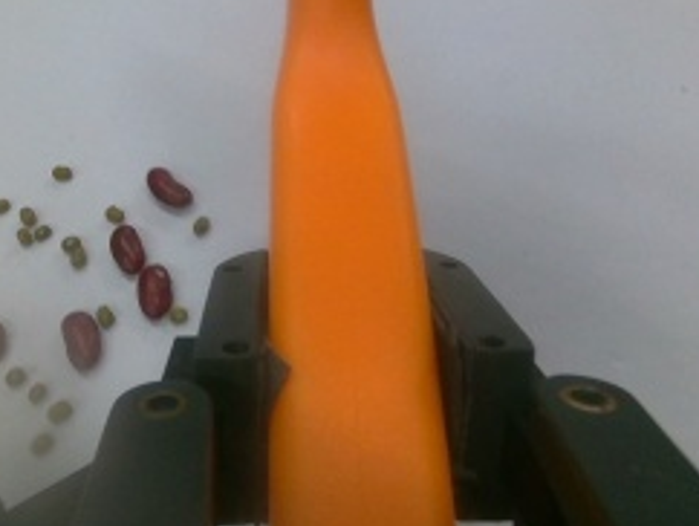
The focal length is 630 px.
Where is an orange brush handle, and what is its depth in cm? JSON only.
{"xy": [362, 507], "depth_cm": 7.0}
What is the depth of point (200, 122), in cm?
19.5
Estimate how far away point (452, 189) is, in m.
0.18
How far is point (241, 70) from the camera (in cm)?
20.5
